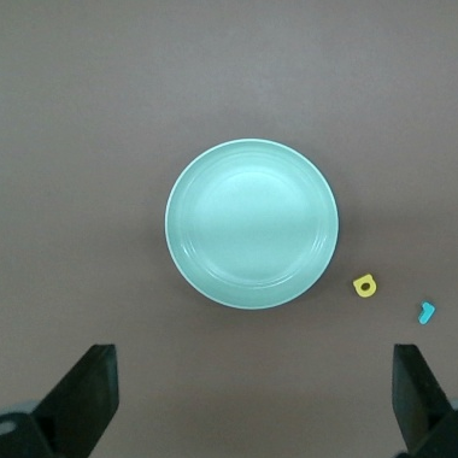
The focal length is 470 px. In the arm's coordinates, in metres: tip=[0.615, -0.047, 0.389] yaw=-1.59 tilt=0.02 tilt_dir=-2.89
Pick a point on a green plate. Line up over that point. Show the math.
Green plate: at (251, 223)
Going straight down, the gripper lands at: (275, 194)
Gap right in the image ≈ -0.030 m
Gap up in the image ≈ -0.034 m
Image right, in the arm's axes = (cos(yaw), sin(yaw)) = (cos(-1.59), sin(-1.59)) = (-0.019, -1.000)
Image up, in the arm's axes = (-sin(yaw), cos(yaw)) = (1.000, -0.019)
Move = gap right × image right + gap up × image up = -0.030 × (-0.019, -1.000) + (-0.034) × (1.000, -0.019) = (-0.033, 0.031) m
New position = tip + move = (0.615, -0.047) + (-0.033, 0.031) = (0.582, -0.016) m
Distance to move = √((-0.033)² + 0.031²) = 0.045 m
Lined up already (within 0.02 m)? 0.045 ≥ 0.02, so no
